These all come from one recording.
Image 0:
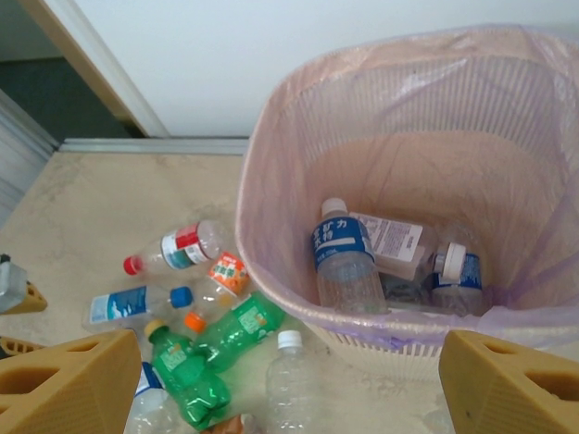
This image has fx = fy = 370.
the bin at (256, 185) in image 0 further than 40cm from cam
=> No
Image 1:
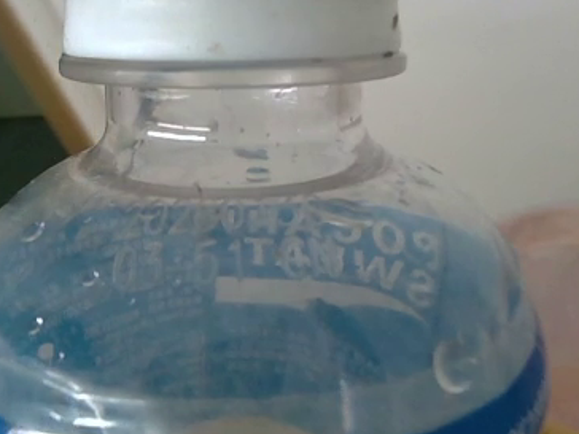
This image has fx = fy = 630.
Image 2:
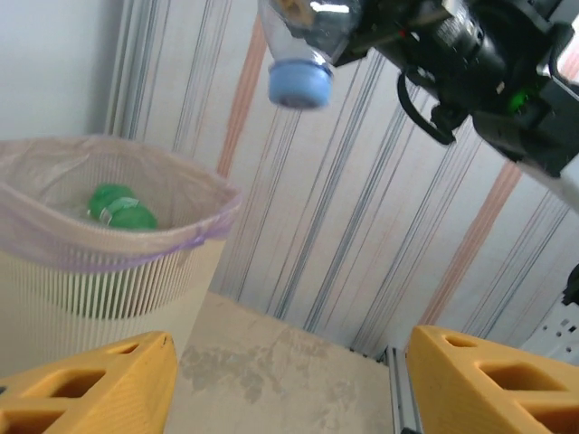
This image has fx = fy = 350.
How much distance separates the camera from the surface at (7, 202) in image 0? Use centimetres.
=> 84.6cm
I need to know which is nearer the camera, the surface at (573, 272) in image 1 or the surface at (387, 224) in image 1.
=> The surface at (387, 224) in image 1
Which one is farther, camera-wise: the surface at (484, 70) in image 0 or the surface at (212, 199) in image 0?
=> The surface at (212, 199) in image 0
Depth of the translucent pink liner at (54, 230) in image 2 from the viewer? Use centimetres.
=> 29.4cm
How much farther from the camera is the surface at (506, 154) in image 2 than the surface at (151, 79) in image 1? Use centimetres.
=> 24.6cm
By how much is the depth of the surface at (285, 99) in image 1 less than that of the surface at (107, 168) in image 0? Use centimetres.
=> 73.9cm
